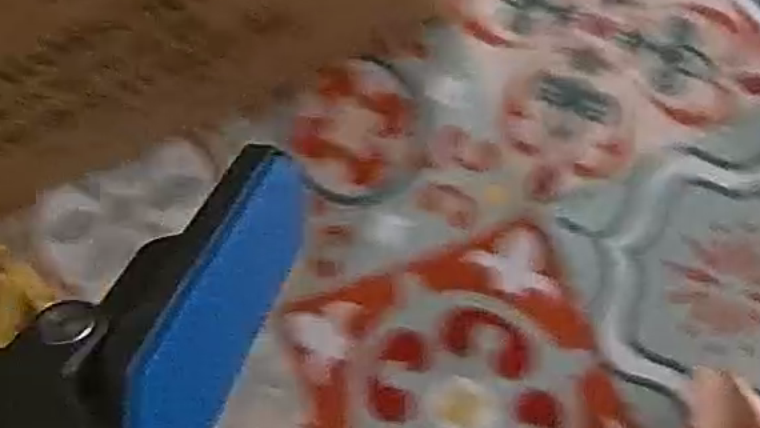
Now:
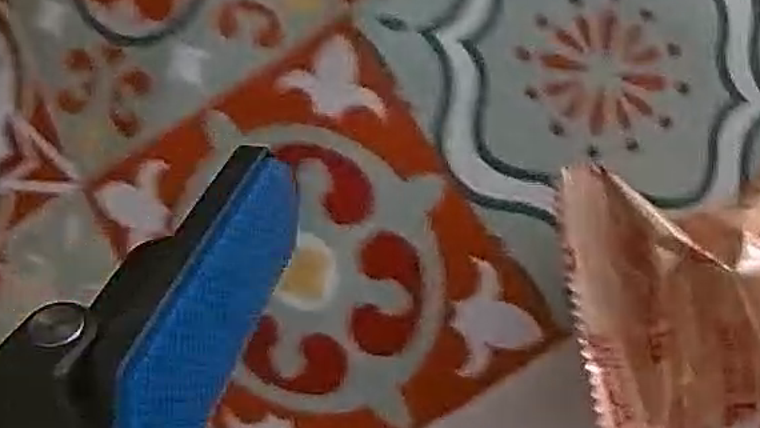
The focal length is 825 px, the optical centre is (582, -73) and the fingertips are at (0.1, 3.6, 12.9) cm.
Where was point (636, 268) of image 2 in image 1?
out of view
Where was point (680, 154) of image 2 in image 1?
out of view
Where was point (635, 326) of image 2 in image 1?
out of view
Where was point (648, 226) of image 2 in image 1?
[756, 416]
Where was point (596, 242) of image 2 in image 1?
[715, 423]
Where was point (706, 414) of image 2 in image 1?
out of view
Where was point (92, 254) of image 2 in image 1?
[273, 365]
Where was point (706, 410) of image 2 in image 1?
out of view
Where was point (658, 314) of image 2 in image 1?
out of view
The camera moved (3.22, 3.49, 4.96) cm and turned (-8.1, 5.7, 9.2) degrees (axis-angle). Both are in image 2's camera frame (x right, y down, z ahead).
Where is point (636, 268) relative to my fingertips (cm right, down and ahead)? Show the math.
Match in image 1: out of view, so can't triangulate
Depth ~ 15.6 cm
Right of the camera ~ 1.1 cm
Down from the camera ~ 6.9 cm
From the fingertips = (right, down, depth) - fingertips = (1.1, 6.9, 15.6) - (0.1, 3.6, 12.9) = (1.0, 3.3, 2.7) cm
Would closing now pinch that exact spot? no
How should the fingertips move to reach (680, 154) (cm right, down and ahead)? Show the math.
Match in image 1: out of view, so can't triangulate
Depth ~ 19.7 cm
Right of the camera ~ 2.4 cm
Down from the camera ~ 5.6 cm
From the fingertips = (right, down, depth) - fingertips = (2.4, 5.6, 19.7) - (0.1, 3.6, 12.9) = (2.3, 2.0, 6.8) cm
Would closing now pinch that exact spot? no
